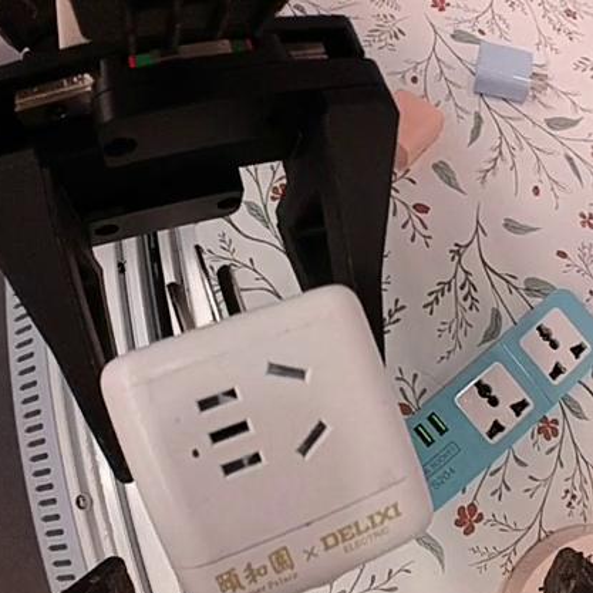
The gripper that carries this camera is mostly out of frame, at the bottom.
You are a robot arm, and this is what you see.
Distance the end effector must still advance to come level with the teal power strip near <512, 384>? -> 0.157 meters.
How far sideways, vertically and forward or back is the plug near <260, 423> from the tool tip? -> Left 0.015 meters, up 0.035 meters, forward 0.012 meters.
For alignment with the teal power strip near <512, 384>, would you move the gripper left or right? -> Right.
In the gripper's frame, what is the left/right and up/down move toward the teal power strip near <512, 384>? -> Right 0.098 meters, down 0.042 meters.
